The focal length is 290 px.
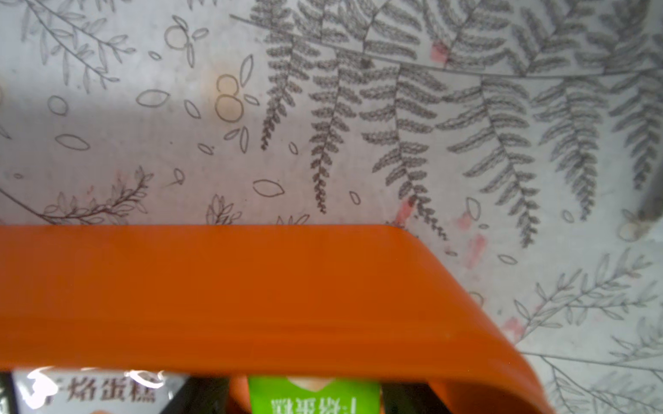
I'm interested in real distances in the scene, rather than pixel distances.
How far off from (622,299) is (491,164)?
70mm

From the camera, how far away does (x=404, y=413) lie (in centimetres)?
7.9

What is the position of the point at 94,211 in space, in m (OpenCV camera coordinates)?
(-0.084, 0.002, 0.094)

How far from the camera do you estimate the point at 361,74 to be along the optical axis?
0.293 feet

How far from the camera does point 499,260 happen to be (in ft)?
0.354

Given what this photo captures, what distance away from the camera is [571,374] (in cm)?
12.2

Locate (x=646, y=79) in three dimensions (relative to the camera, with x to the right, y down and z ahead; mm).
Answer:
(93, -36, 95)

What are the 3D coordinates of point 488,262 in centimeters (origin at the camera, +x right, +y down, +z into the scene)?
(5.4, 1.8, 10.8)

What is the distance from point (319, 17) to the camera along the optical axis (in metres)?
0.085

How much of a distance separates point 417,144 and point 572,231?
61 mm

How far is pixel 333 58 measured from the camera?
88mm

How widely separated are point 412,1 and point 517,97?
42 millimetres

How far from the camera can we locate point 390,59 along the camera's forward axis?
8.9cm

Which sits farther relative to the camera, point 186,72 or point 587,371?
point 587,371

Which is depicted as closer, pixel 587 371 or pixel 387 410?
pixel 387 410

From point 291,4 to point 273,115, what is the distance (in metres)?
0.030

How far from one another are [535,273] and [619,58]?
0.217 feet

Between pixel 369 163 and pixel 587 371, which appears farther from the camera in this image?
pixel 587 371

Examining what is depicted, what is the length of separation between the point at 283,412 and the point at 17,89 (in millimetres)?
131

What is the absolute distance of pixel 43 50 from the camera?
0.081m

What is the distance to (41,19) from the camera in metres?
0.079
